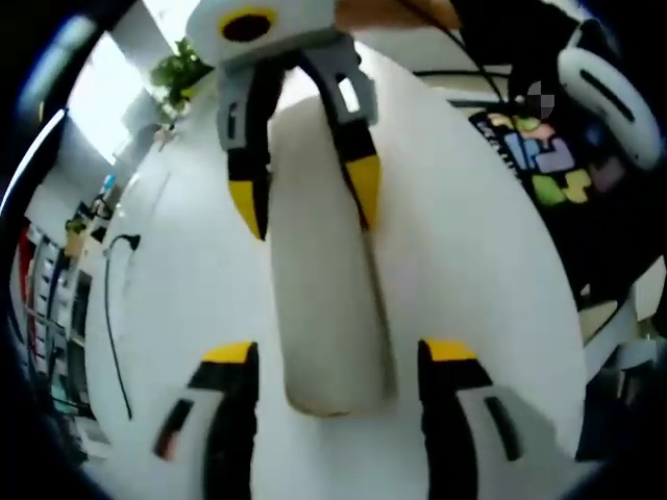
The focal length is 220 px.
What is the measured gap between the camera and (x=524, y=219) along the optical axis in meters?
0.133

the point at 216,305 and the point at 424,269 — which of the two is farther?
the point at 216,305

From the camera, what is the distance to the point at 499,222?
0.459ft

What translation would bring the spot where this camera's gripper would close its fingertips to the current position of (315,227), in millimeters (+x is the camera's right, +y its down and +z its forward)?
(-12, -62, 0)

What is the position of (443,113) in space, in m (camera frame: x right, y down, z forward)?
(0.131, -0.171, 0.216)

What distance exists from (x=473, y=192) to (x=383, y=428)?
194mm

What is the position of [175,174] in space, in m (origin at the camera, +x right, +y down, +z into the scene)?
(-0.371, -0.165, 0.368)

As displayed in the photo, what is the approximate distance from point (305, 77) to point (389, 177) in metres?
0.433

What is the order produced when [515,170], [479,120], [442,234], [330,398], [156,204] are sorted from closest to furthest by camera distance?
[330,398]
[442,234]
[515,170]
[479,120]
[156,204]

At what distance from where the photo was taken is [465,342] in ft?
0.372

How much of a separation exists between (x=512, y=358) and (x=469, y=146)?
0.201m

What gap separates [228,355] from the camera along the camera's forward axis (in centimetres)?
8.6

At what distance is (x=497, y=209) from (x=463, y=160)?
0.203 feet

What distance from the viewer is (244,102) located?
0.109 meters

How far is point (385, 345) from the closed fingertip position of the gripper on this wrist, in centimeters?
3.4

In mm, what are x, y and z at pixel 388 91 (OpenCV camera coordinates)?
(75, -244, 270)

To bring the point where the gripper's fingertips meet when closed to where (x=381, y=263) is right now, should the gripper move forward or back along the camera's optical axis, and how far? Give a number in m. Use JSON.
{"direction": "forward", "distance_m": 0.030}

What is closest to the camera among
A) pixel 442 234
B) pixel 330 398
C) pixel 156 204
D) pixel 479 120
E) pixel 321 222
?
pixel 330 398

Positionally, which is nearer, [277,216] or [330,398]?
[330,398]

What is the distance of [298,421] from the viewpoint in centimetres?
11.5

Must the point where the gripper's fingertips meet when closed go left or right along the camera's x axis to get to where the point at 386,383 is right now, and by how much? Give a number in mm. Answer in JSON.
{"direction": "right", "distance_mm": 32}

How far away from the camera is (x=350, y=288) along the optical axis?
4.54 inches

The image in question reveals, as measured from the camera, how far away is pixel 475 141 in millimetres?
183

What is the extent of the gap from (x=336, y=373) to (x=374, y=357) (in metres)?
0.023

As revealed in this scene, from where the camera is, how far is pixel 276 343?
147mm

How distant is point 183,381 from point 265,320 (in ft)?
0.428

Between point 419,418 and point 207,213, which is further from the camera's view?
point 207,213
